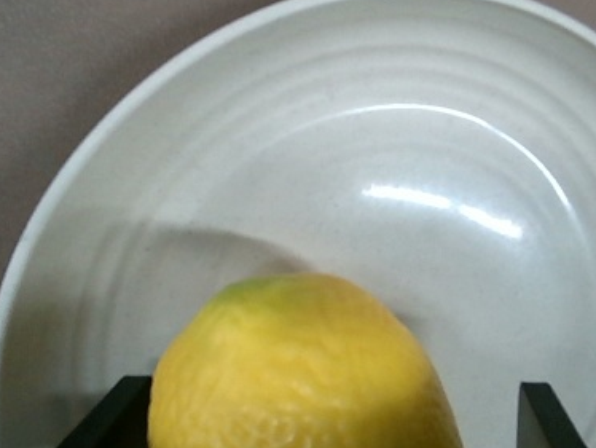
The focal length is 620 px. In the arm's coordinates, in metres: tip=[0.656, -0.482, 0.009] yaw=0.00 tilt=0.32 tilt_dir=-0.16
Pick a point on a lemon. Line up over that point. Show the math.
Lemon: pixel (301, 424)
Spot straight below the gripper: (337, 411)
Gap right in the picture ≈ -0.018 m
Gap up in the picture ≈ 0.025 m, ignoring height (the point only appears below the landing spot because of the viewpoint)
Picture right, in the arm's axes = (cos(yaw), sin(yaw)) = (cos(0.00), sin(0.00)) = (1.000, 0.000)
Picture up, in the arm's axes = (-sin(yaw), cos(yaw)) = (0.000, 1.000)
Move = gap right × picture right + gap up × picture up = -0.018 × (1.000, 0.000) + 0.025 × (0.000, 1.000) = (-0.018, 0.025) m
Target = tip + move = (0.656, -0.482) + (-0.018, 0.025) = (0.638, -0.457) m
Distance to move = √((-0.018)² + 0.025²) = 0.031 m
Lined up before moving (within 0.02 m)? 0.031 ≥ 0.02, so no
